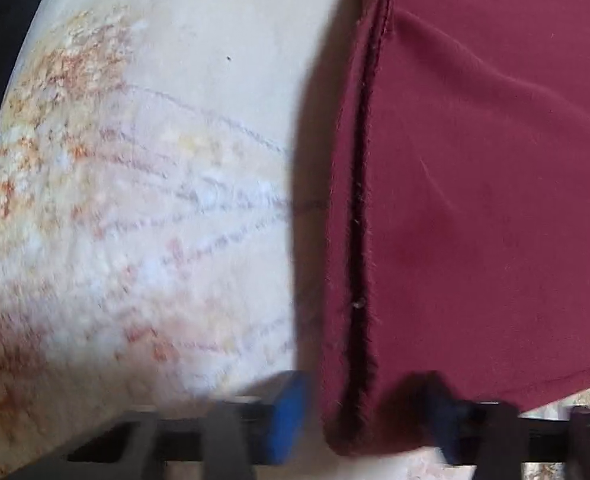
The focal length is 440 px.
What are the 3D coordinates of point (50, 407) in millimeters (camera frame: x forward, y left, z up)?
(148, 100, -62)

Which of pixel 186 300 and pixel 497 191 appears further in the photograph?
pixel 497 191

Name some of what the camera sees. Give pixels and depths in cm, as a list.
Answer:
- maroon garment [536,163]: 21.1 cm

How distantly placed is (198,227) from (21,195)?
3.33 inches

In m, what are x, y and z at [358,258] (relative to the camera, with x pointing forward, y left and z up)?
(0.163, -0.023, -0.007)

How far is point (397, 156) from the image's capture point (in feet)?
0.633

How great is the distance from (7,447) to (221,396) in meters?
0.100

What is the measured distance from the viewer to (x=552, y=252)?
0.194 meters

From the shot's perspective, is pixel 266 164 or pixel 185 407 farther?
pixel 266 164

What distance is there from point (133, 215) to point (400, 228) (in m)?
0.110

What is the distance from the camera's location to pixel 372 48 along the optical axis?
174mm

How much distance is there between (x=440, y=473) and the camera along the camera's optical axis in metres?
0.168

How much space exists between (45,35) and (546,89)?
0.291 metres

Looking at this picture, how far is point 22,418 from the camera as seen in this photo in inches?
5.73

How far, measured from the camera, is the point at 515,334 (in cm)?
17.8

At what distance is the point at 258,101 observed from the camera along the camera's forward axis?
19.5 cm

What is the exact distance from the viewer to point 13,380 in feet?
0.488

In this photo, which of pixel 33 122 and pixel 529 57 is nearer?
pixel 33 122
